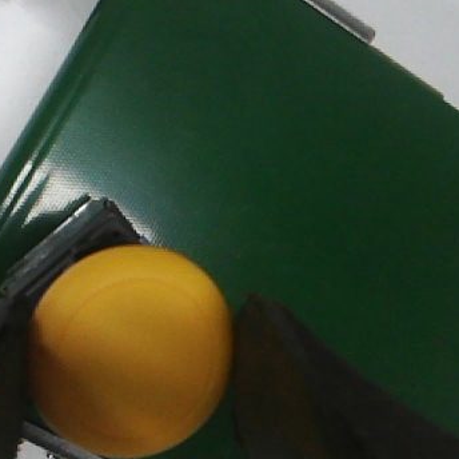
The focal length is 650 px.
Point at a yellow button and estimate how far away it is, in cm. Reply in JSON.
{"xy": [131, 327], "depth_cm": 12.1}
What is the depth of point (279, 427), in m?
0.101
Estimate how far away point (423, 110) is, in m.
0.216
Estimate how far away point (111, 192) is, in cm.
19.4
